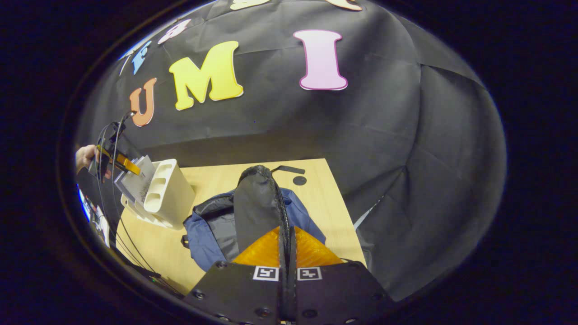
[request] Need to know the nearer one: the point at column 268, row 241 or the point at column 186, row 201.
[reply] Of the point at column 268, row 241 and the point at column 186, row 201, the shallower in depth is the point at column 268, row 241.
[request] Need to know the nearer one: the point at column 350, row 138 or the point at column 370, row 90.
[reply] Of the point at column 350, row 138 and the point at column 370, row 90, the shallower in depth is the point at column 370, row 90.
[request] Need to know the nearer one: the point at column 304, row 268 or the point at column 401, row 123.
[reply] Of the point at column 304, row 268 and the point at column 401, row 123, the shallower in depth is the point at column 304, row 268.
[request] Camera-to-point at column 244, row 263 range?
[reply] The estimated depth of the point at column 244, row 263 from the camera is 8cm.
